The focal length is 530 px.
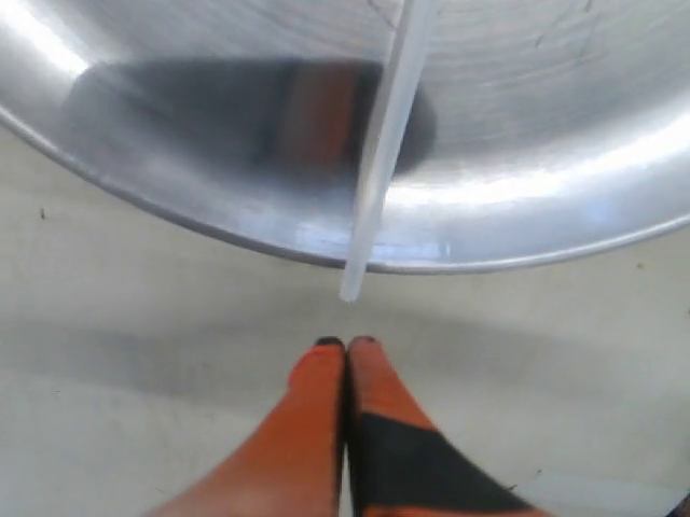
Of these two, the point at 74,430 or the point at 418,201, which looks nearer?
the point at 418,201

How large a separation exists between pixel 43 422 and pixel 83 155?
0.11 meters

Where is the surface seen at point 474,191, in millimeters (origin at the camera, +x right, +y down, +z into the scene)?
(32, -10, 128)

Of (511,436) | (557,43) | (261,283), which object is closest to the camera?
(557,43)

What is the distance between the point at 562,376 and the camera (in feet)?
0.55

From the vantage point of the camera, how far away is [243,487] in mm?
63

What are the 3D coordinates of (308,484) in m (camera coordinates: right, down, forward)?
(-0.004, 0.030, 0.065)

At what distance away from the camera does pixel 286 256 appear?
12.9cm

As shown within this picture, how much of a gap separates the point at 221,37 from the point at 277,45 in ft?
0.04

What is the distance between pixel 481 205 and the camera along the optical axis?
0.423 feet

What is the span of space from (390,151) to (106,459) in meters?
0.15

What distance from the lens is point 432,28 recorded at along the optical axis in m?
0.11

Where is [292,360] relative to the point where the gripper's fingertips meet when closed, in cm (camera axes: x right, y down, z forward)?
(-1.8, 0.8, 4.6)

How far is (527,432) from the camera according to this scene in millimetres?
179

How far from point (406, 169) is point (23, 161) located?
0.315 feet

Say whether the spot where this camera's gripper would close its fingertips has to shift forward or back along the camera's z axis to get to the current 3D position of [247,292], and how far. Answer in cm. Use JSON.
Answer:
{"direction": "forward", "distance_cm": 3.3}

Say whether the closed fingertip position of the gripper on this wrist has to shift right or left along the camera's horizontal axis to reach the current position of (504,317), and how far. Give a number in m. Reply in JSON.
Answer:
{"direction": "right", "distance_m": 0.045}

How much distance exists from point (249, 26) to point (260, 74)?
0.033 ft

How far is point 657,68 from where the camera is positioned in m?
0.12

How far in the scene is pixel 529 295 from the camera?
0.15 metres

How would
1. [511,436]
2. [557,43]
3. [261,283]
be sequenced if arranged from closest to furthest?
[557,43], [261,283], [511,436]

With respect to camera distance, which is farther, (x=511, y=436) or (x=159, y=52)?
(x=511, y=436)

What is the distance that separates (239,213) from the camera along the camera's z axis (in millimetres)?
127

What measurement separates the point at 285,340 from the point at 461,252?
63 millimetres

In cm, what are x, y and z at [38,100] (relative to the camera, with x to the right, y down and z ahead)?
(-6.6, -2.9, 11.5)

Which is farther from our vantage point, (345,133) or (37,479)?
(37,479)

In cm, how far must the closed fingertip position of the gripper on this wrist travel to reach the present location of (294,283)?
3.9
